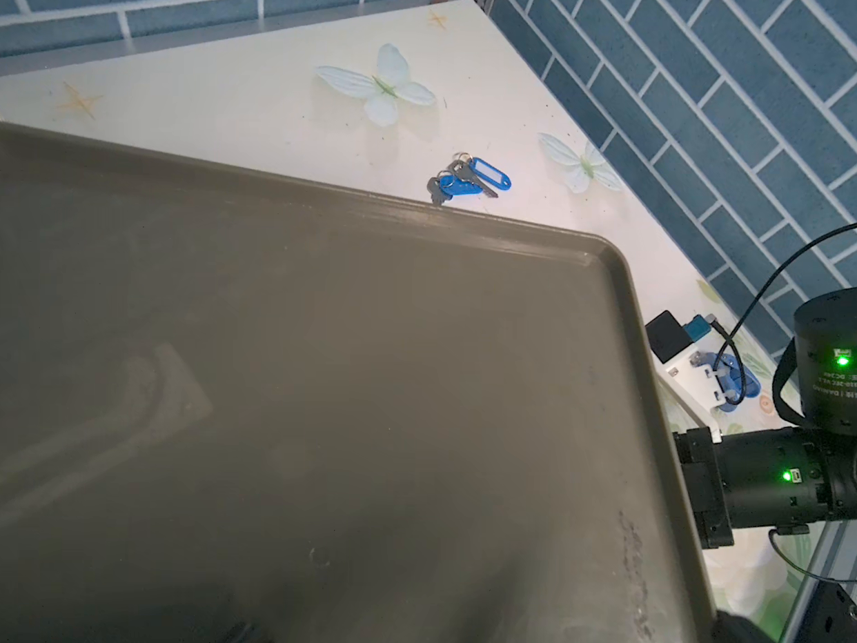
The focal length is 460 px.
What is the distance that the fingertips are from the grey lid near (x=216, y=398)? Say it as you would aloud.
Three inches
